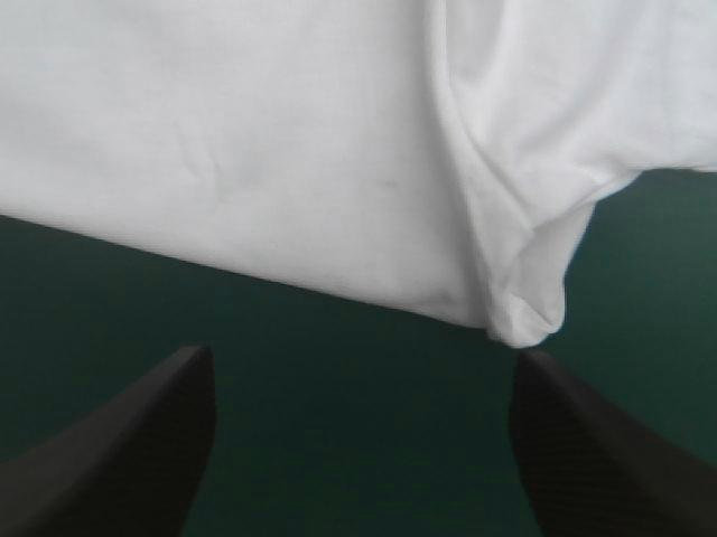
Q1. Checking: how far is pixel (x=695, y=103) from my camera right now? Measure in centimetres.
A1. 14.4 centimetres

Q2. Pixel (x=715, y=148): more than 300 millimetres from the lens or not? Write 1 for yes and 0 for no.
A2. 0

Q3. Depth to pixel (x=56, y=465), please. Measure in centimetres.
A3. 7.4 centimetres

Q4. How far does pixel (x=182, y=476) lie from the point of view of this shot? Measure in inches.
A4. 4.1 inches

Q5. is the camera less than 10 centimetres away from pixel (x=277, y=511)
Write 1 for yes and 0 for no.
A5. 0

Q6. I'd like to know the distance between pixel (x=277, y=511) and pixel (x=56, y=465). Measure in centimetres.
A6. 16.2 centimetres

